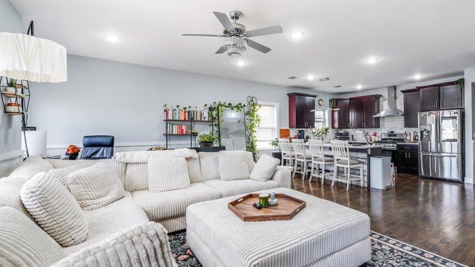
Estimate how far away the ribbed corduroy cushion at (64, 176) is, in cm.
226.7
